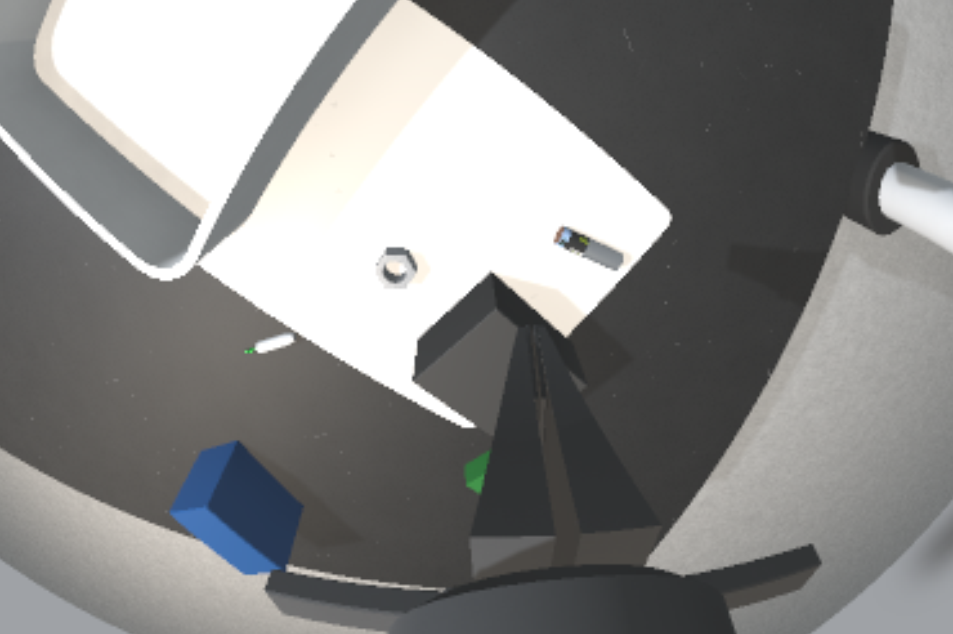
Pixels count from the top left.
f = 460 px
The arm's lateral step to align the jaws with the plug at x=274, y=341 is 19 centimetres left.
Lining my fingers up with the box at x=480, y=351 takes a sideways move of 2 centimetres left.
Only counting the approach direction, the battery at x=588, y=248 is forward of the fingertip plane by 16 centimetres.
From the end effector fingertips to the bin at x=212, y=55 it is 28 centimetres.
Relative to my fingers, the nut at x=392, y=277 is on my left.
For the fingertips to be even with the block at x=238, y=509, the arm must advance 9 centimetres.
